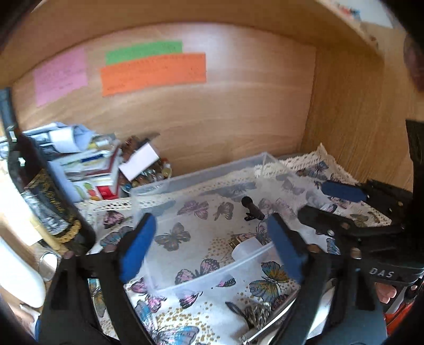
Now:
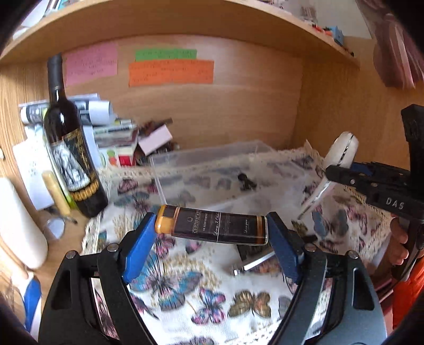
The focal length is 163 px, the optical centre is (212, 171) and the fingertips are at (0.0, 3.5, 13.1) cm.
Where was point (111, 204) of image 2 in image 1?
[98, 241]
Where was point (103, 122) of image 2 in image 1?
[72, 151]
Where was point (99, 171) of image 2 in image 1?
[79, 206]
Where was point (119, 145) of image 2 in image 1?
[95, 175]
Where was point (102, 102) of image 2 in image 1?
[65, 130]
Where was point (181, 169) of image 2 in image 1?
[173, 195]
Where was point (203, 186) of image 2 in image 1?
[200, 216]
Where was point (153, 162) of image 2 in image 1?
[138, 193]
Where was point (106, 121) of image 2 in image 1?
[76, 150]
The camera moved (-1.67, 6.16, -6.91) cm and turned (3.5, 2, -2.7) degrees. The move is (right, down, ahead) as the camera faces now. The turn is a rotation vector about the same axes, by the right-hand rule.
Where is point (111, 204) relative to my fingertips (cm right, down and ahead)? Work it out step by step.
Match in image 1: (98, 241)
Lens distortion: too large to triangulate
Depth ≈ 25.8 cm
Right of the camera ≈ -18.7 cm
Down from the camera ≈ 6.1 cm
From the fingertips = (right, down, depth) - fingertips = (-18.7, 6.1, 25.8) - (0.0, 3.5, 13.1) = (-18.7, 2.6, 12.7) cm
Between the fingers? no
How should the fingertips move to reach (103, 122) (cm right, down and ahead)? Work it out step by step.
Match in image 1: (72, 151)
Lens distortion: too large to triangulate
Depth ≈ 24.4 cm
Right of the camera ≈ -20.2 cm
Down from the camera ≈ -9.2 cm
From the fingertips = (right, down, depth) - fingertips = (-20.2, -9.2, 24.4) - (0.0, 3.5, 13.1) = (-20.2, -12.7, 11.3) cm
Between the fingers? no
